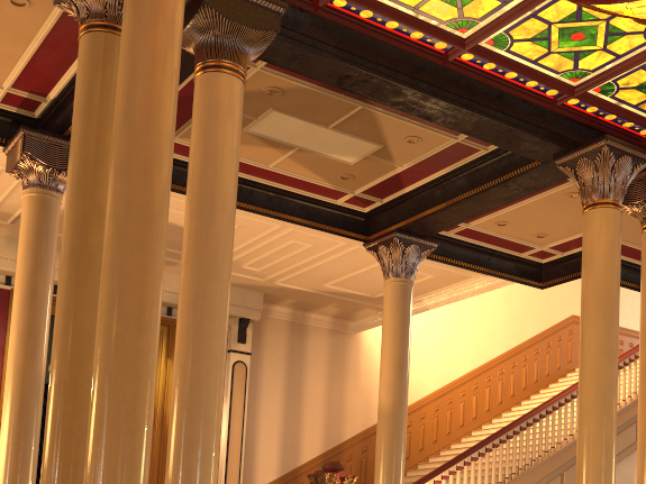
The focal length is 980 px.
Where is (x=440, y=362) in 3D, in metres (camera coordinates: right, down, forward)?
(2.26, 2.24, 18.43)

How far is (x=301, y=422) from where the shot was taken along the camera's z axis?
16.5 metres

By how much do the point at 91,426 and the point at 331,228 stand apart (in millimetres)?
6815

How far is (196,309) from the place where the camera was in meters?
6.67

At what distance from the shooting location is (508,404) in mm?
19071

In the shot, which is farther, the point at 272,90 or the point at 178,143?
the point at 178,143

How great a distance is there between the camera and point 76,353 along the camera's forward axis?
6.13 m

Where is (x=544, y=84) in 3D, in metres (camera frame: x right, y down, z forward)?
(1.88, -1.31, 8.81)

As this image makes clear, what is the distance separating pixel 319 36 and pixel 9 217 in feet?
22.0

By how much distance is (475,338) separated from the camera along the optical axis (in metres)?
19.0

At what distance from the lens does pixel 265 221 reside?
12.8 meters

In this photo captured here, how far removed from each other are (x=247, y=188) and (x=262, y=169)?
418mm

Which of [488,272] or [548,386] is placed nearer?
[488,272]

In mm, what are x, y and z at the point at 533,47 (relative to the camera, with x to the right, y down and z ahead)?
(1682, -1528, 8377)

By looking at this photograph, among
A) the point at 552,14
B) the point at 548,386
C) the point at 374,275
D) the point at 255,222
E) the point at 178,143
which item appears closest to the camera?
the point at 552,14

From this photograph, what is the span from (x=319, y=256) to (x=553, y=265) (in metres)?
3.25

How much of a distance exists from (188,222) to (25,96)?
3.50m

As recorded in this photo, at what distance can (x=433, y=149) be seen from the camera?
10.3 m

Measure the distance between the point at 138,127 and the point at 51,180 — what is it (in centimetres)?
416

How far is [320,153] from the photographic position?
34.6ft

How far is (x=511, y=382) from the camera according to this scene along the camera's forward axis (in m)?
19.2

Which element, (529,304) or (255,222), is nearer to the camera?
(255,222)

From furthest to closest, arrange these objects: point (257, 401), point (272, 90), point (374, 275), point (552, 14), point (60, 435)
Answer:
1. point (257, 401)
2. point (374, 275)
3. point (272, 90)
4. point (552, 14)
5. point (60, 435)
